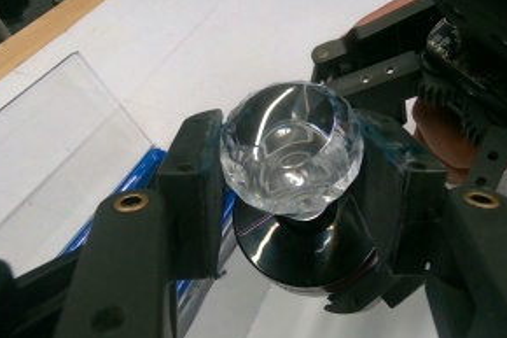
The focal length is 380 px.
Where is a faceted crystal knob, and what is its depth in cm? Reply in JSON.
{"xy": [291, 140], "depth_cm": 9.2}
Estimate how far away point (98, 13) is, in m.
0.45
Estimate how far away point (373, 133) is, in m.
0.10
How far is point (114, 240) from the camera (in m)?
0.07
